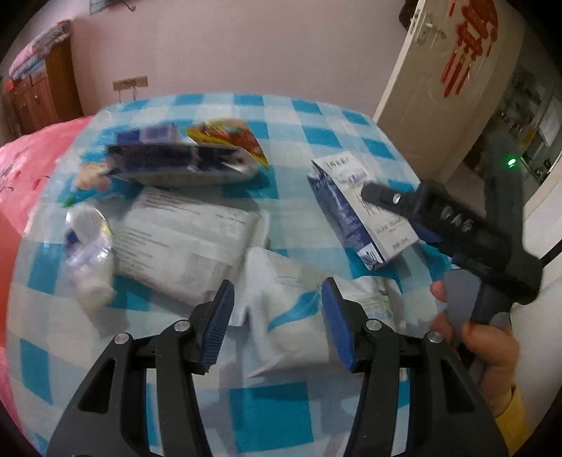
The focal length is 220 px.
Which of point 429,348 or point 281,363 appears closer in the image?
point 429,348

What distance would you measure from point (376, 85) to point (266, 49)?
747mm

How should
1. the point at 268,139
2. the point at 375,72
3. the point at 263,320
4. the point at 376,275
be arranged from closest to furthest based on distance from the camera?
the point at 263,320, the point at 376,275, the point at 268,139, the point at 375,72

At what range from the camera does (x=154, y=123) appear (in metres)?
0.266

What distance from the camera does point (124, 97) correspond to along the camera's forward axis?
43.84 inches

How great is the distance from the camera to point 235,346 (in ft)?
0.443

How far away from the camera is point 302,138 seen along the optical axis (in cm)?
30.0

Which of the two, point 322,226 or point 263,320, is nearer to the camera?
point 263,320

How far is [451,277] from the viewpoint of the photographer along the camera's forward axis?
5.09 inches

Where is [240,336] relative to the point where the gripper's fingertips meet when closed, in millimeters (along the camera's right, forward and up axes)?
(-27, 10, -42)

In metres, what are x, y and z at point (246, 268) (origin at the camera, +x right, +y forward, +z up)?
(-0.022, 0.150, -0.028)

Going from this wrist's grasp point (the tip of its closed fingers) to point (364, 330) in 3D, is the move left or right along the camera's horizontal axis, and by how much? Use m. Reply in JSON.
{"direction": "right", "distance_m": 0.034}

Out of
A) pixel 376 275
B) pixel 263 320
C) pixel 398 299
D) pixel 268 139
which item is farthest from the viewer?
pixel 268 139

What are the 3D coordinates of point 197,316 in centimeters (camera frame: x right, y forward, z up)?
(-3.4, 8.1, -3.6)

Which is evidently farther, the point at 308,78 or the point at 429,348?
the point at 308,78

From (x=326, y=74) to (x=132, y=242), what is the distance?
1.420 meters

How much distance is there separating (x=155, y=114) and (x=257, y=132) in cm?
18.6

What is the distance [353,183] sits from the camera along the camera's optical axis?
0.689ft

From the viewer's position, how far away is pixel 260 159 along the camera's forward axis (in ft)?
0.709

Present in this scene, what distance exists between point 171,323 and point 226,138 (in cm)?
17.5

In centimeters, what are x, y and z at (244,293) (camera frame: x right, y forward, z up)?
(-2.3, 14.2, -4.3)

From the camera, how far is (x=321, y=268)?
185 millimetres

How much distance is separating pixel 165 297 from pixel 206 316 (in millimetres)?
85

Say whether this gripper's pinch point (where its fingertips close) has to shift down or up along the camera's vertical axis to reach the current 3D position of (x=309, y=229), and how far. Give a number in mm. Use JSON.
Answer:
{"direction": "up", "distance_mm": 35}

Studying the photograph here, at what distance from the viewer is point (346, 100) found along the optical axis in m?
1.214

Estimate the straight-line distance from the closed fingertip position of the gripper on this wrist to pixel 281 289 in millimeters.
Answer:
3

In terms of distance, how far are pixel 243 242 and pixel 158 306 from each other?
83 millimetres
